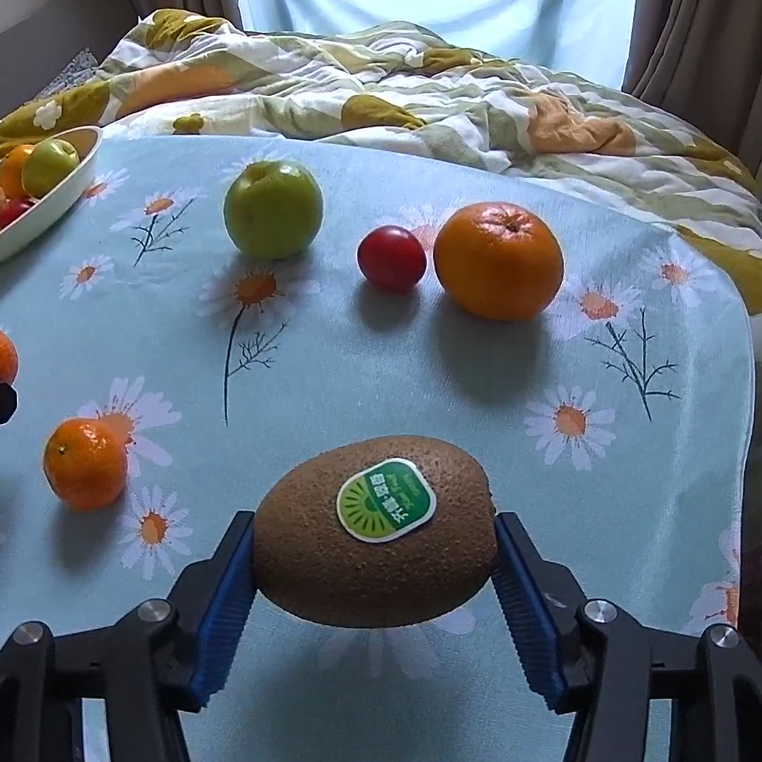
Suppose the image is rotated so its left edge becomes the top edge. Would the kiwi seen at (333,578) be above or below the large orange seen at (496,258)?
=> Above
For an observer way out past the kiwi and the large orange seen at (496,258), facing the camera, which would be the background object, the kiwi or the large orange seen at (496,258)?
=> The kiwi
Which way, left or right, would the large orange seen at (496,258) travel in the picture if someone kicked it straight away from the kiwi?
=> Right
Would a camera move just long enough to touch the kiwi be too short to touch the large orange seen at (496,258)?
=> Yes
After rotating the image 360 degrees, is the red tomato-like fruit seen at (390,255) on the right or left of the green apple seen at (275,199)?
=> Right
